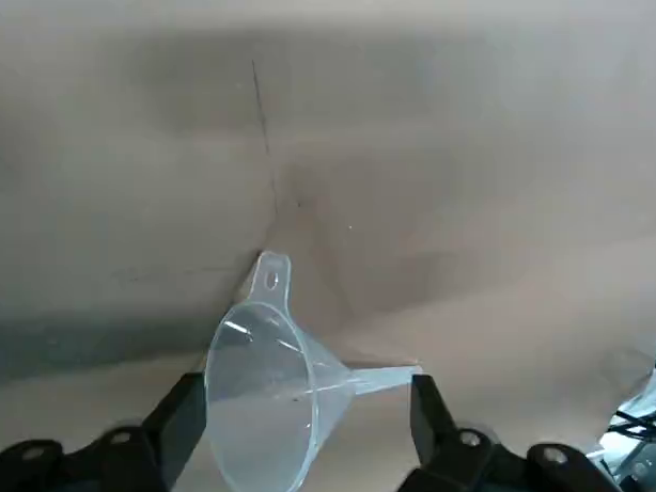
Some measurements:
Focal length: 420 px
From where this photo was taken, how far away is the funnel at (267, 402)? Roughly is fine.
Roughly 21 cm.
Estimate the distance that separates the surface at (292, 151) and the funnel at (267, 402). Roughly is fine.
Roughly 12 cm.
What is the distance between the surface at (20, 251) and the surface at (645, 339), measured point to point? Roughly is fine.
Roughly 42 cm.
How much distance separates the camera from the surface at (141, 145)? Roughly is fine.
Roughly 16 cm.
